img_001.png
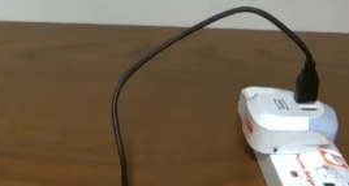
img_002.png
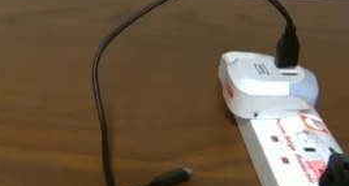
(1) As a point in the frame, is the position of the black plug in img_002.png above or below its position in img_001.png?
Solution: Above.
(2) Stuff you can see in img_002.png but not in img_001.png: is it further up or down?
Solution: Down.
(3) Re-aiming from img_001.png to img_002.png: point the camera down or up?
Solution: Down.
